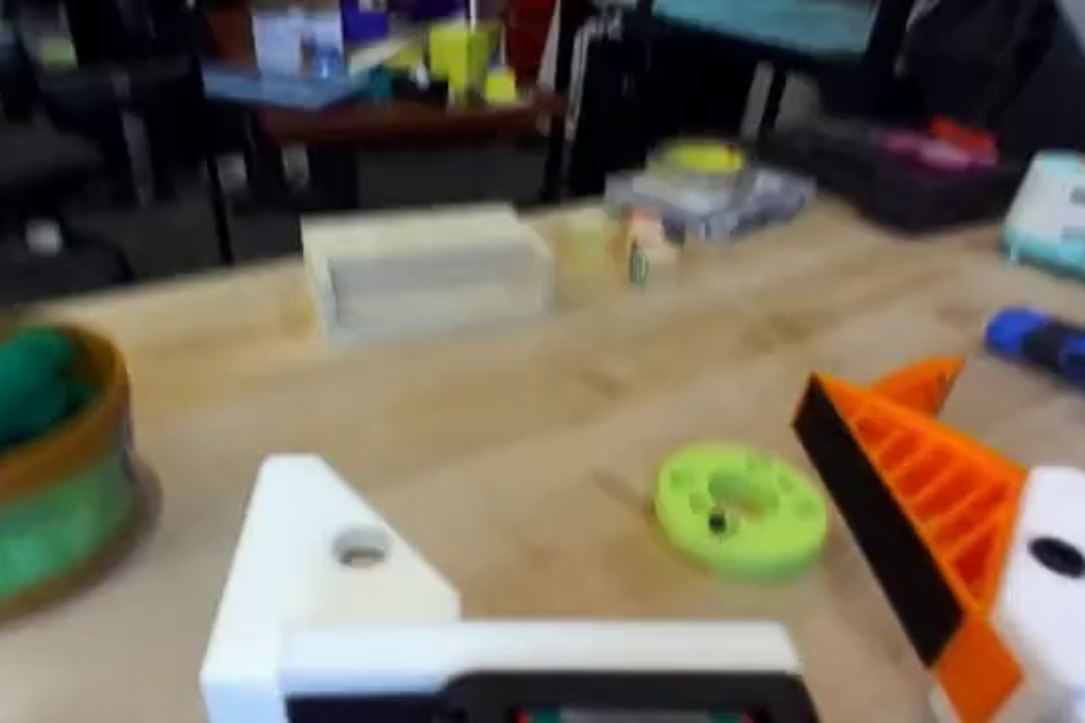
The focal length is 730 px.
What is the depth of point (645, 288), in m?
0.636
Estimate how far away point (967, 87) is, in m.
1.348
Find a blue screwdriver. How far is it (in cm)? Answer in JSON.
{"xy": [1047, 346], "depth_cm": 52.7}
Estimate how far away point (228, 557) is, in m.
0.370
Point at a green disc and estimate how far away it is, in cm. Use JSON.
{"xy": [744, 509], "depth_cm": 40.9}
